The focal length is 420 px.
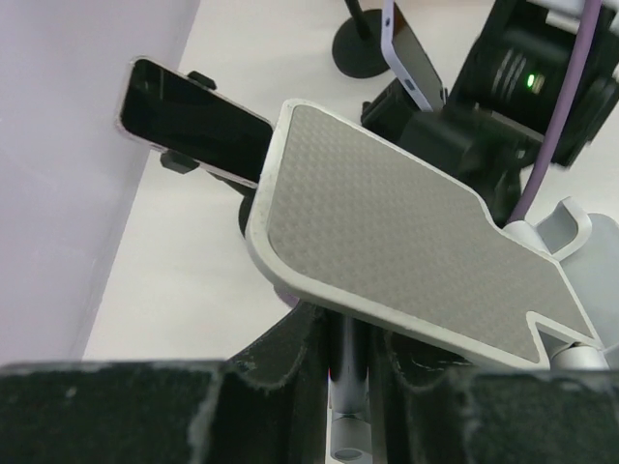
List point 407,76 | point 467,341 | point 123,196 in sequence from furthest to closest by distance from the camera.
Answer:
1. point 123,196
2. point 407,76
3. point 467,341

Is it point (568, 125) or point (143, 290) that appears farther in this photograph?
point (143, 290)

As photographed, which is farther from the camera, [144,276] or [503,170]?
[144,276]

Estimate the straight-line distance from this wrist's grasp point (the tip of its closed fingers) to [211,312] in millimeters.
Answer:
452

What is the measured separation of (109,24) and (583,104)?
2.185 ft

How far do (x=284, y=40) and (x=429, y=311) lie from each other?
2.237ft

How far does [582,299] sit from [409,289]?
65 millimetres

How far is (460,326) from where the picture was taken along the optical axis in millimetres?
78

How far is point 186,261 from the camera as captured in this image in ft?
2.012

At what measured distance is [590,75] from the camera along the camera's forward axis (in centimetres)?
20.2

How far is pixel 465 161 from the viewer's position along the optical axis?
188 millimetres

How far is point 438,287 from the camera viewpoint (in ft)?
0.273

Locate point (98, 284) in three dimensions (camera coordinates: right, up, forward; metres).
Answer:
(-0.313, -0.079, 0.659)

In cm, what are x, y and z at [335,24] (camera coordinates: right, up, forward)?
(4.1, 32.1, 64.4)

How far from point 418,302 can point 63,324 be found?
2.172 ft

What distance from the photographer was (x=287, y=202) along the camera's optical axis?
0.081 m

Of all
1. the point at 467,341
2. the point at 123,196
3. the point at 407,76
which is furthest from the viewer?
the point at 123,196

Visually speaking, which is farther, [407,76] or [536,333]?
[407,76]

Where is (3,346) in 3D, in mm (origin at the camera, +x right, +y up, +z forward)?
(-375, -142, 556)

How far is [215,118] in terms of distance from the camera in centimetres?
39.9

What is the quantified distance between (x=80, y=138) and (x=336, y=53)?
1.255 feet

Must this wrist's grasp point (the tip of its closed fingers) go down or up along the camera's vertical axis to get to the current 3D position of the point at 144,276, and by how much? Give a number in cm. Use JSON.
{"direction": "down", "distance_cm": 4.6}

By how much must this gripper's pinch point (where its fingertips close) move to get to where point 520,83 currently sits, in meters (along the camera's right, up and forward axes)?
(0.102, 0.101, 0.069)

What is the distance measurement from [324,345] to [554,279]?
66mm

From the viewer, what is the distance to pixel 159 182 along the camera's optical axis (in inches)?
26.95

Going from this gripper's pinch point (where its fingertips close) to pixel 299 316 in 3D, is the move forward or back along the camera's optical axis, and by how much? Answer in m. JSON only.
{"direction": "back", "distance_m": 0.044}

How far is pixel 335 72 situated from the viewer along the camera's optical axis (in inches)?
24.21
